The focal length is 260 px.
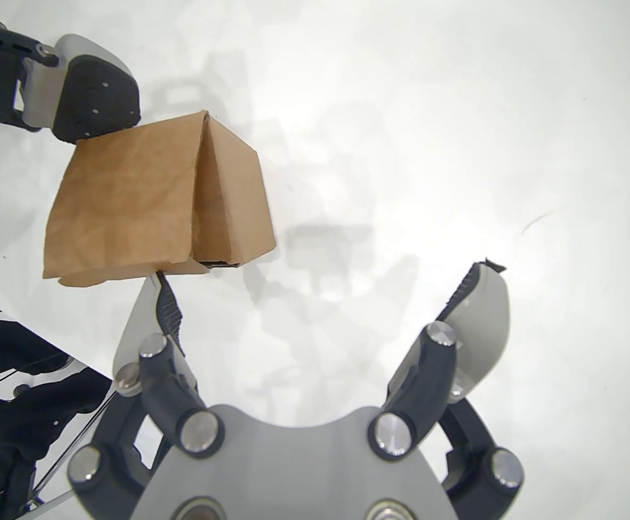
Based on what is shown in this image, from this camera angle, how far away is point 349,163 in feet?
0.650

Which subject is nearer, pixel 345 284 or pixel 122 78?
pixel 122 78

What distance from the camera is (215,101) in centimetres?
19.7

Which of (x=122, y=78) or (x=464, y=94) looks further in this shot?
(x=464, y=94)

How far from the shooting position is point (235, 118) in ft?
0.651

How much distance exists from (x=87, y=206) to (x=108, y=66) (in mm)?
67

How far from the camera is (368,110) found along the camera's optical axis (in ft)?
0.625

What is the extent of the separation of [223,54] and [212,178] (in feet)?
0.453

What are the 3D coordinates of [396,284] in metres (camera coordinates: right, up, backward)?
(0.064, -0.021, -0.212)

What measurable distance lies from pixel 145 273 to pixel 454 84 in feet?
0.771

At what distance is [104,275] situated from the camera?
0.366 feet

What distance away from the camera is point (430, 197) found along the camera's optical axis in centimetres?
19.8

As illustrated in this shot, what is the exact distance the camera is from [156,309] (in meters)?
0.090

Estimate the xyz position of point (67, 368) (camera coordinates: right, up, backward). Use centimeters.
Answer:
(-96.0, -42.1, -90.0)

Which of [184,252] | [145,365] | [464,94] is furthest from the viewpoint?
[464,94]

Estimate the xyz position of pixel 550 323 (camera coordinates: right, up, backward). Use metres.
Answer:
(0.193, -0.052, -0.207)

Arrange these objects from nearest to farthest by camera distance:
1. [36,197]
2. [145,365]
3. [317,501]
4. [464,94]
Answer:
[317,501] < [145,365] < [464,94] < [36,197]

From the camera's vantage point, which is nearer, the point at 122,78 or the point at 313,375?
the point at 122,78

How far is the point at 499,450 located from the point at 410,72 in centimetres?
22.4

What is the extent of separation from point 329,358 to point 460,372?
0.533 ft

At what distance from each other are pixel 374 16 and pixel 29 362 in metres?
1.082

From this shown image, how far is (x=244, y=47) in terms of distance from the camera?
0.189 m

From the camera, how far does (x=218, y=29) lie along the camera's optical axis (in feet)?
0.615
